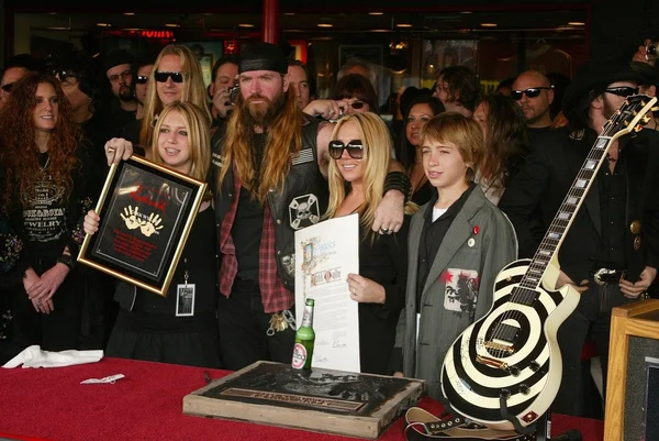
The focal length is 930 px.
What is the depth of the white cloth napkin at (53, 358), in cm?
343.4
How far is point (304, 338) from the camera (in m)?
3.146
